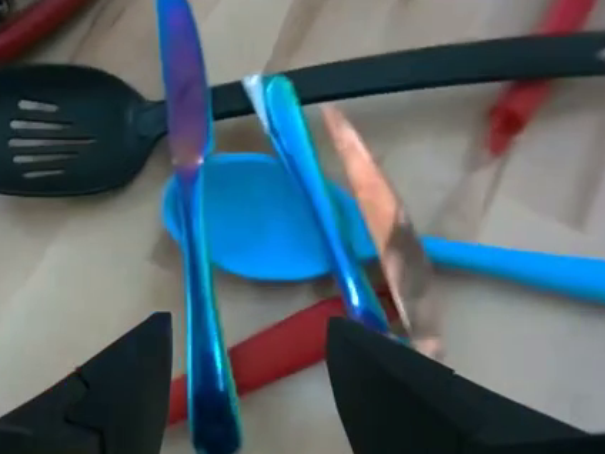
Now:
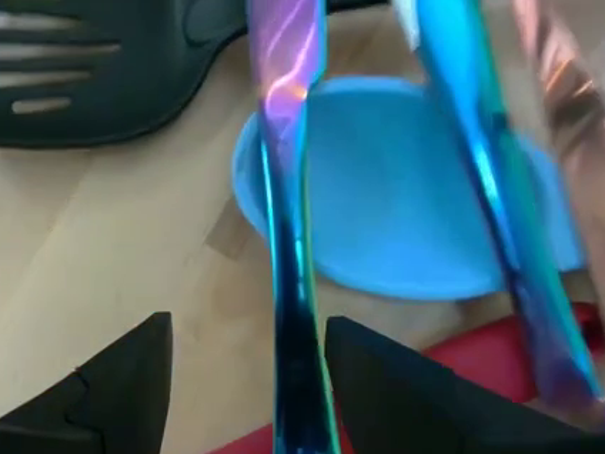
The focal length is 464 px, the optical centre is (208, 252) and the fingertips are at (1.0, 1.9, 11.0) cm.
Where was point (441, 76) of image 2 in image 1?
[285, 151]
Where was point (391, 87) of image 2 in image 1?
[256, 158]
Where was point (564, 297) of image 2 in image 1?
[365, 275]
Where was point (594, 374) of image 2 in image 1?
[386, 321]
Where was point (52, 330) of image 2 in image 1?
[43, 321]
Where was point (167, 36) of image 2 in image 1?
[124, 133]
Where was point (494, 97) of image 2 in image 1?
[315, 162]
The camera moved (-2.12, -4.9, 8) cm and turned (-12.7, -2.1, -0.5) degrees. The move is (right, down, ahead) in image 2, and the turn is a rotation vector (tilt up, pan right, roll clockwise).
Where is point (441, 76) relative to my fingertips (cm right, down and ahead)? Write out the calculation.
Match in image 1: (285, 151)
Lens distortion: small
Without the rotation = (285, 151) rotated by (12.7, 2.1, 0.5) degrees = (311, 35)
Shift in x = 311 - 441 = -130 px
Pixels from centre = 311 - 208 = 103 px
Depth = (focal length * move right - pixels from centre * move ahead) / shift = (464 * (-2.12) - 103 * 8) / (-130) = (-983.68 - 824) / (-130) = -1807.68 / (-130) = 13.9 cm
Right of the camera = (x - centre x) * depth / focal length = (441 - 208) * 13.9 / 464 = 7.0 cm
Down from the camera = (y - centre y) * depth / focal length = (76 - 252) * 13.9 / 464 = -5.3 cm
Offset = (right, down, depth) - fingertips = (7.0, -5.3, 13.9) - (1.0, 1.9, 11.0) = (6.0, -7.2, 2.9) cm
Between the fingers? no
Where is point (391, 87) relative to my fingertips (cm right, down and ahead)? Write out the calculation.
Match in image 1: (256, 158)
Lens distortion: small
Without the rotation = (256, 158) rotated by (12.7, 2.1, 0.5) degrees = (279, 44)
Shift in x = 279 - 391 = -112 px
Pixels from centre = 279 - 208 = 71 px
Depth = (focal length * move right - pixels from centre * move ahead) / shift = (464 * (-2.12) - 71 * 8) / (-112) = (-983.68 - 568) / (-112) = -1551.68 / (-112) = 13.9 cm
Right of the camera = (x - centre x) * depth / focal length = (391 - 208) * 13.9 / 464 = 5.5 cm
Down from the camera = (y - centre y) * depth / focal length = (87 - 252) * 13.9 / 464 = -4.9 cm
Offset = (right, down, depth) - fingertips = (5.5, -4.9, 13.9) - (1.0, 1.9, 11.0) = (4.5, -6.8, 2.9) cm
Between the fingers? no
